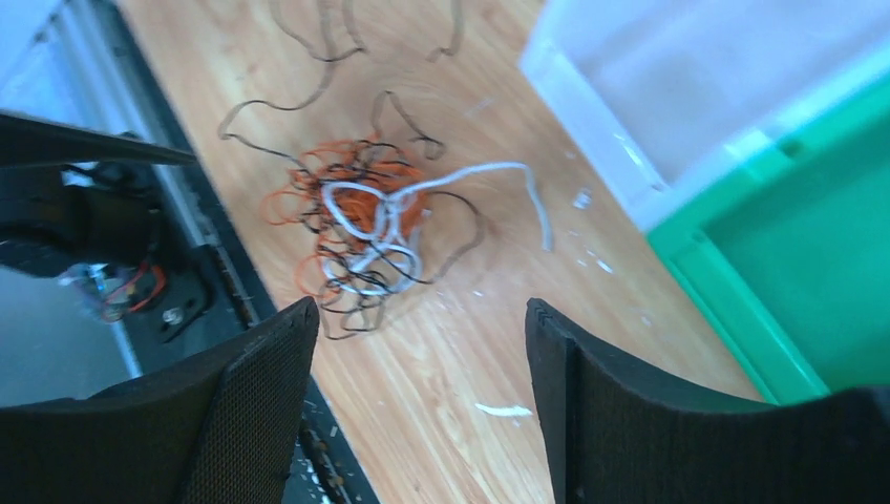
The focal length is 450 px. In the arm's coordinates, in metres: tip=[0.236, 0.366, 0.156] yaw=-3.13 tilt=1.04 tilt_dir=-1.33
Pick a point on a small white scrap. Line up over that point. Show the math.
Small white scrap: at (508, 412)
Spot straight below the gripper: (515, 307)
Gap right in the image: about -0.006 m
Gap up in the image: about -0.064 m
Image right, in the arm's axes = (cos(yaw), sin(yaw)) = (cos(-3.13), sin(-3.13)) = (-1.000, -0.012)
Image up, in the arm's axes = (-sin(yaw), cos(yaw)) = (0.012, -1.000)
Move = gap right * image right + gap up * image up = -0.006 * (-1.000, -0.012) + (-0.064) * (0.012, -1.000) = (0.005, 0.064) m
New position = tip + move = (0.236, 0.366) + (0.005, 0.064) = (0.241, 0.430) m
Length of the move = sqrt(0.005^2 + 0.064^2) = 0.064 m
Lined up before moving (within 0.02 m)? 0.064 >= 0.02, so no
